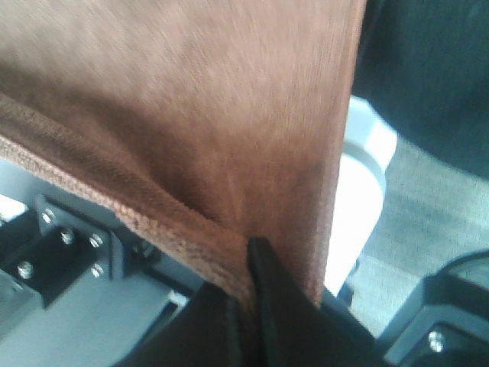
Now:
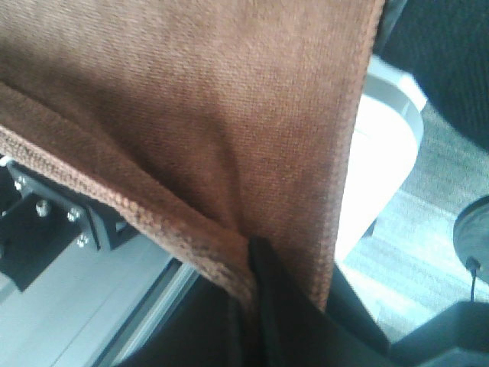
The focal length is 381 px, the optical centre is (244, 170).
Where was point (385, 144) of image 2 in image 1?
[355, 192]
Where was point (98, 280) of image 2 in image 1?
[104, 315]
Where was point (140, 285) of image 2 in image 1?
[143, 321]
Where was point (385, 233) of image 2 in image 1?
[363, 304]
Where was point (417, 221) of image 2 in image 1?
[392, 290]
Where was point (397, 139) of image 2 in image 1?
[365, 187]
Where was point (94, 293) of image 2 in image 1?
[101, 327]
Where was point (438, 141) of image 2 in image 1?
[402, 211]
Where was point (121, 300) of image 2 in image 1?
[125, 335]
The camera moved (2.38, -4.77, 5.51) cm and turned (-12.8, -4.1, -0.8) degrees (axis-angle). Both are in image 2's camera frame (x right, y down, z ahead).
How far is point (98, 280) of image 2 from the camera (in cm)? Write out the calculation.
Same point in image 1: (104, 315)
Lens distortion: small
Without the rotation = (104, 315) rotated by (12.8, 4.1, 0.8) degrees = (140, 220)
Shift in y = 220 - 280 = -60 px
Pixels from centre = 220 - 170 = 50 px
Depth = (focal length * move down - pixels from centre * move ahead) / shift = (381 * (-4.77) - 50 * 5.51) / (-60) = (-1817.37 - 275.5) / (-60) = -2092.87 / (-60) = 34.9 cm
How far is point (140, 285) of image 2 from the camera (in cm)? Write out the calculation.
Same point in image 1: (143, 321)
Lens distortion: small
Without the rotation = (143, 321) rotated by (12.8, 4.1, 0.8) degrees = (175, 226)
Shift in y = 226 - 285 = -59 px
Pixels from centre = 226 - 170 = 56 px
Depth = (focal length * move down - pixels from centre * move ahead) / shift = (381 * (-4.77) - 56 * 5.51) / (-59) = (-1817.37 - 308.56) / (-59) = -2125.93 / (-59) = 36.0 cm
